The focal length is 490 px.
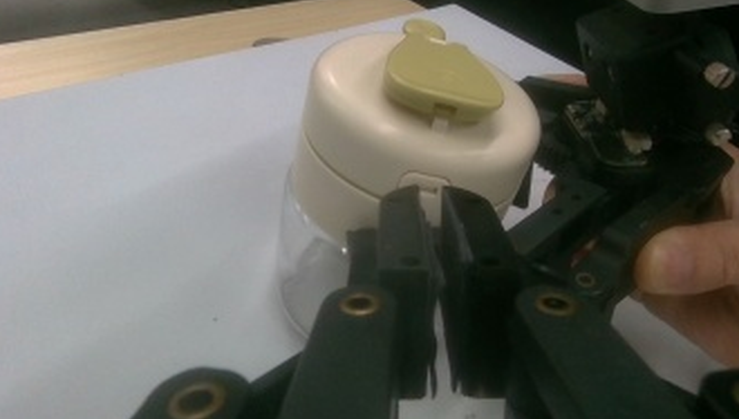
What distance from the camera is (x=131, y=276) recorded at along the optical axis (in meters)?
0.214

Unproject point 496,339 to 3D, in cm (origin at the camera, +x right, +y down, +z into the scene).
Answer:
(2.0, 2.1, 7.8)

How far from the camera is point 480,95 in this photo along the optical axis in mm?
129

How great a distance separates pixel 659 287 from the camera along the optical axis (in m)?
0.138

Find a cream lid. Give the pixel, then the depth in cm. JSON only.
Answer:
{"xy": [417, 135], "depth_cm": 13.2}

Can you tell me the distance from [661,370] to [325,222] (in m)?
0.200

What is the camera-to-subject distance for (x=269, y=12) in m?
0.494

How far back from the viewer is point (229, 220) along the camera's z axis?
250 millimetres

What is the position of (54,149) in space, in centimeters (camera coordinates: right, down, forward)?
(-16.5, -3.2, 25.8)

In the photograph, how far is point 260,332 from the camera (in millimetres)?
209

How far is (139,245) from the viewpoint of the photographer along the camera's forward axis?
226 millimetres

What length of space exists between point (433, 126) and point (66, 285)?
168mm

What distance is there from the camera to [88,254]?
0.217 m

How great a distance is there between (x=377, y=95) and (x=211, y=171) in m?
0.162

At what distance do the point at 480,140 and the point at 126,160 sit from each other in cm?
20.6

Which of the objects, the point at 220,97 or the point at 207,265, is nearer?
the point at 207,265

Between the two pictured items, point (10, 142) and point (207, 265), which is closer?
point (207, 265)

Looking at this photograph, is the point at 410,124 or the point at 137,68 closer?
the point at 410,124
